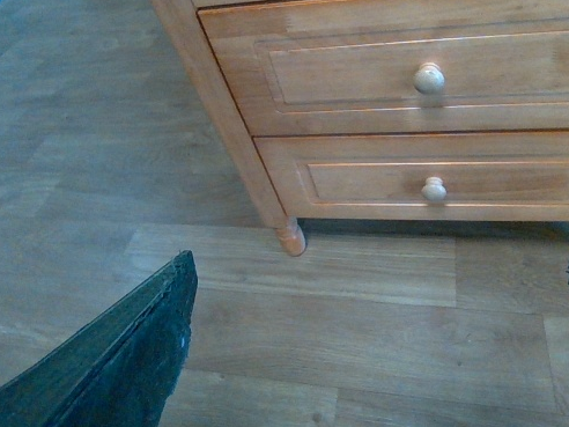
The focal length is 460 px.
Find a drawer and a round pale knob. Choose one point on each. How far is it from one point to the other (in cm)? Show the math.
Drawer: at (547, 176), depth ≈ 46.6 cm
Round pale knob: at (428, 79), depth ≈ 37.0 cm
Offset in the image plane ≈ 16.2 cm
Depth offset = 46.6 - 37.0 = 9.6 cm
Distance = √(offset in the image plane² + depth offset²) = √(16.2² + 9.6²) = 18.8 cm
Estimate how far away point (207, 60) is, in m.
0.415
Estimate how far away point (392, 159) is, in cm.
47.9
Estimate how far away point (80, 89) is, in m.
1.127
